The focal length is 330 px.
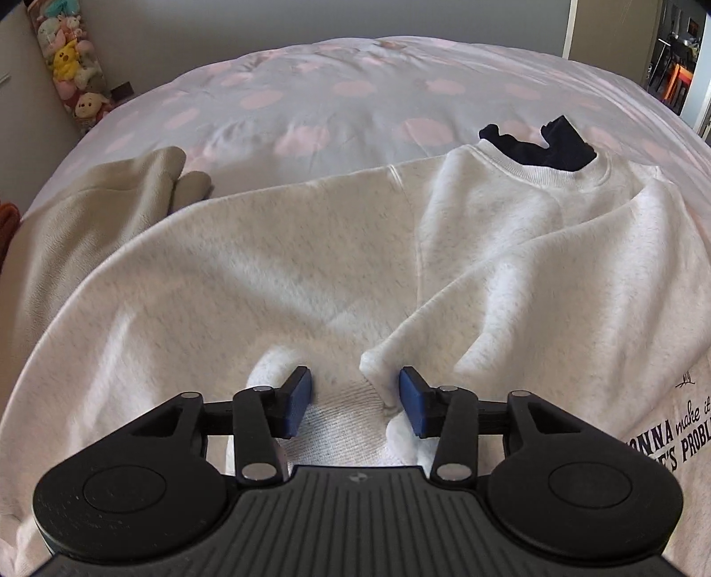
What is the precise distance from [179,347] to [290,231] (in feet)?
0.34

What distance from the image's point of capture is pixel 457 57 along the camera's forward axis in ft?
1.85

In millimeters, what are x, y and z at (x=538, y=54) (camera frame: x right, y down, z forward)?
(518, -684, 645)

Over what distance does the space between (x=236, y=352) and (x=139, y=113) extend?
0.72 meters

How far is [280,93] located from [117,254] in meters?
0.43

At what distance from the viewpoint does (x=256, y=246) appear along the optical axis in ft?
0.66

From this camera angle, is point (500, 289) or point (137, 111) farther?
point (137, 111)

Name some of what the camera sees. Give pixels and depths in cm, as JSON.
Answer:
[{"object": "ribbed cuff", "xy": [352, 417], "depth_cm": 15.9}, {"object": "pink-dotted bed", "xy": [311, 97], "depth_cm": 44.6}]

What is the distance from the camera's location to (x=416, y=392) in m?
0.11

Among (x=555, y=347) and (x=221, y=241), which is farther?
(x=221, y=241)

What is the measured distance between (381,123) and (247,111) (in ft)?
0.71

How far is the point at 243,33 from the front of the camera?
1.11 metres

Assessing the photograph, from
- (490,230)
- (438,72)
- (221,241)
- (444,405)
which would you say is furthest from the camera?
(438,72)

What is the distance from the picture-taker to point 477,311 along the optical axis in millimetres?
170

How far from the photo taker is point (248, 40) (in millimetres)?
1146

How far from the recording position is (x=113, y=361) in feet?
0.55

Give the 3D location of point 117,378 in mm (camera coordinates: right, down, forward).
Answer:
(-149, 52, 164)

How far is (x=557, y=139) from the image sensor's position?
265 mm
